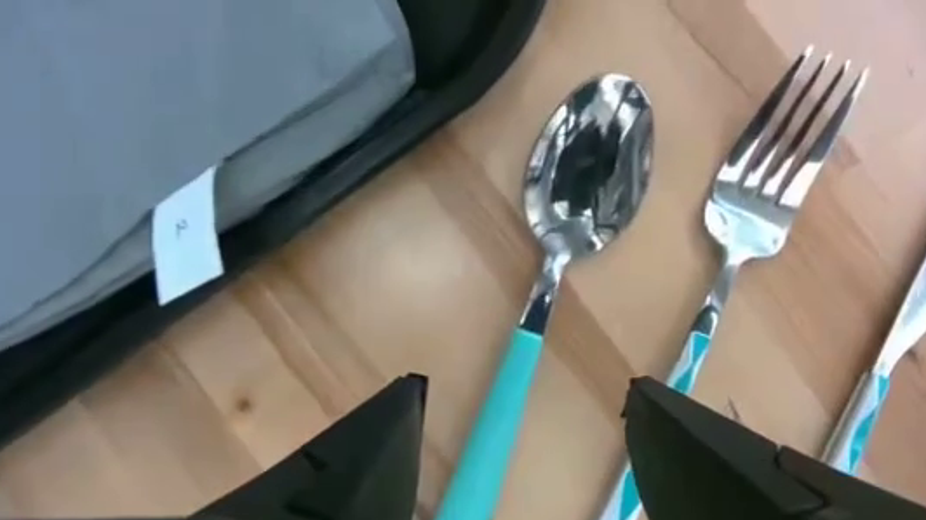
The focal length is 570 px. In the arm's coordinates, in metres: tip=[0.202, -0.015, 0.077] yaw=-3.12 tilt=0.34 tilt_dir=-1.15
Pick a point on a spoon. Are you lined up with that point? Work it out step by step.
Spoon: pixel (592, 150)
Where the gripper would land: (543, 354)
Error right in the picture: about 0.015 m
Error up in the picture: about 0.067 m
Picture right, in the arm's axes = (cos(yaw), sin(yaw)) = (cos(-3.12), sin(-3.12)) = (-1.000, -0.022)
Picture up, in the arm's axes = (-sin(yaw), cos(yaw)) = (0.022, -1.000)
Move = error right * picture right + error up * picture up = 0.015 * (-1.000, -0.022) + 0.067 * (0.022, -1.000) = (-0.014, -0.067) m
Target = tip + move = (0.202, -0.015) + (-0.014, -0.067) = (0.188, -0.082) m
Distance to move = sqrt((-0.014)^2 + (-0.067)^2) = 0.068 m
Lined up (within 0.02 m)? 0.068 >= 0.02, so no
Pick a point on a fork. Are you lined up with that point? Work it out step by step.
Fork: pixel (766, 176)
Where the gripper would land: (543, 354)
Error right in the picture: about 0.073 m
Error up in the picture: about 0.059 m
Picture right, in the arm's axes = (cos(yaw), sin(yaw)) = (cos(-3.12), sin(-3.12)) = (-1.000, -0.022)
Picture up, in the arm's axes = (-sin(yaw), cos(yaw)) = (0.022, -1.000)
Move = error right * picture right + error up * picture up = 0.073 * (-1.000, -0.022) + 0.059 * (0.022, -1.000) = (-0.072, -0.061) m
Target = tip + move = (0.202, -0.015) + (-0.072, -0.061) = (0.130, -0.076) m
Distance to move = sqrt((-0.072)^2 + (-0.061)^2) = 0.094 m
Lined up (within 0.02 m)? 0.094 >= 0.02, so no
